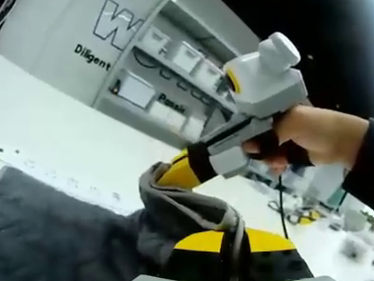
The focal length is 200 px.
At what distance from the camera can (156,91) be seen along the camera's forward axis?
2.633 meters

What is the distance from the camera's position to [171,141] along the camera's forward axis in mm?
2909

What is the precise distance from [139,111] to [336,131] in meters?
2.061

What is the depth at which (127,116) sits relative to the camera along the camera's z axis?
2515mm

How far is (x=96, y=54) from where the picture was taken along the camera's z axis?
2140 millimetres

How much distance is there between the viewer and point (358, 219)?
1.769m

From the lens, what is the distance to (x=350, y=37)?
170.3 cm

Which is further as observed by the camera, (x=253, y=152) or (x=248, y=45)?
(x=248, y=45)

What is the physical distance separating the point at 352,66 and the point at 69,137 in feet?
11.142

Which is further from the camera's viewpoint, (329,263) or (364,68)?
(364,68)

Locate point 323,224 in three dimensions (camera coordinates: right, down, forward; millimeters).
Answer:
(852, 556, 998)

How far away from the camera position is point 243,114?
0.233 metres

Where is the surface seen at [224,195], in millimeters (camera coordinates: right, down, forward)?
(128, 198, 695)

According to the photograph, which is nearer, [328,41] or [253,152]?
[253,152]

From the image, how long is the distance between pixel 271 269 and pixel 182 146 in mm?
2947

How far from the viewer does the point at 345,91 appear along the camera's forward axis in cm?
279.4

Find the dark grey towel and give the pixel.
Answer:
[48, 246]
